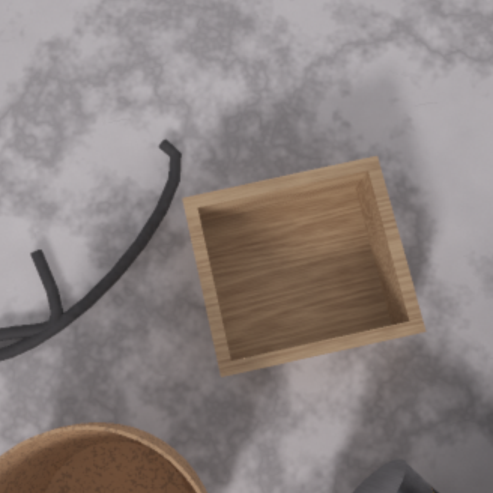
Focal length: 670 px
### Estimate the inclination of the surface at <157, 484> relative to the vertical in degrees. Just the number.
90

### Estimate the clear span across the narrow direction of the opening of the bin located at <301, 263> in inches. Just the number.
2.8

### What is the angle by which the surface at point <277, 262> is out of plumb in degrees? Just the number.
90

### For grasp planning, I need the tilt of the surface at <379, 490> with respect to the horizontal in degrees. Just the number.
90

